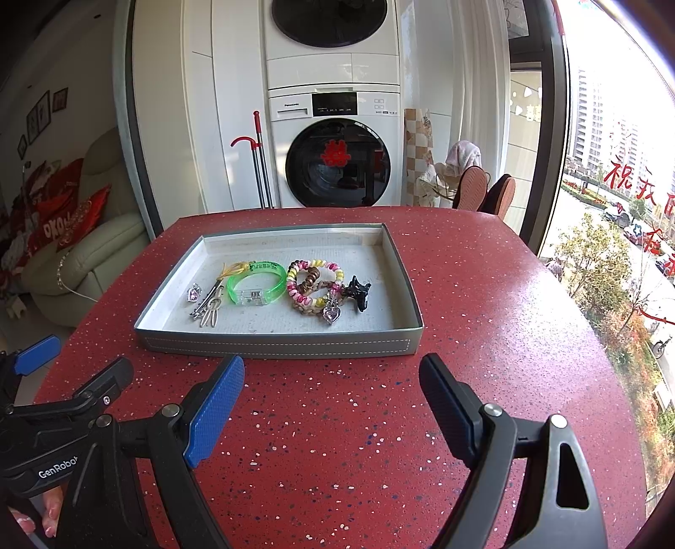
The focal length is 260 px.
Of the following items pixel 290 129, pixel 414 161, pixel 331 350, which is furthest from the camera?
pixel 414 161

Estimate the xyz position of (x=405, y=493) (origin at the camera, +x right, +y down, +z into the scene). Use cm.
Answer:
(5.1, 14.0, 13.1)

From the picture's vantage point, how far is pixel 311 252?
1.218 feet

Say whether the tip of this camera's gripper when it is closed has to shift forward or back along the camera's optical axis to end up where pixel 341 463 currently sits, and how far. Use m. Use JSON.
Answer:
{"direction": "forward", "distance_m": 0.025}

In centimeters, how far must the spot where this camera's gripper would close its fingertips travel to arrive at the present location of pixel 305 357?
10.3

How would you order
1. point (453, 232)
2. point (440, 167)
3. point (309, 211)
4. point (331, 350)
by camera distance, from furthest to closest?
point (440, 167) → point (309, 211) → point (453, 232) → point (331, 350)

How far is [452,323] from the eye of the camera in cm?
25.4

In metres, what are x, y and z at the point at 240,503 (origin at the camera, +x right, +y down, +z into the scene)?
(-0.063, 0.150, 0.126)

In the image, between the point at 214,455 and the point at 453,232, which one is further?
the point at 453,232

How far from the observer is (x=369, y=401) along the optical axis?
7.63 inches

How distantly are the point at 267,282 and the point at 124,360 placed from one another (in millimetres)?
211

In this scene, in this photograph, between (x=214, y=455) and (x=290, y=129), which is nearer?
(x=214, y=455)

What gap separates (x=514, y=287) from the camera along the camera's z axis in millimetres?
290

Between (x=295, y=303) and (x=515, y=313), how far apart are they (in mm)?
261

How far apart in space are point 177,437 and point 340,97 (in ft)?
3.987

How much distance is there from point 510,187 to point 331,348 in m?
0.891

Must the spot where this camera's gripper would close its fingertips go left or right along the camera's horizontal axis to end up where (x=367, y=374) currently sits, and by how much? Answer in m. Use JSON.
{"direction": "right", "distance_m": 0.031}

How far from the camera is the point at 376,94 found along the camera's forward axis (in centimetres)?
88.8

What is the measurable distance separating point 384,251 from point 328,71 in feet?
3.269

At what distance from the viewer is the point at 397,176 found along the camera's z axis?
3.724ft

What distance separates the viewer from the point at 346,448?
6.44 inches

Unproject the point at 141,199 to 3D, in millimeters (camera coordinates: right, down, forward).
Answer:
(-865, -405, 907)

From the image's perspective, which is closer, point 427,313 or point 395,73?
point 427,313

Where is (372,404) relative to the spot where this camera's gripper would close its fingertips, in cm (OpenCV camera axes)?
(3.3, 5.6, 6.2)

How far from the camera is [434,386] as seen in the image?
93 mm

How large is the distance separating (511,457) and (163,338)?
0.277 m

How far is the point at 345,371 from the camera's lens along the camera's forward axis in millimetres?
219
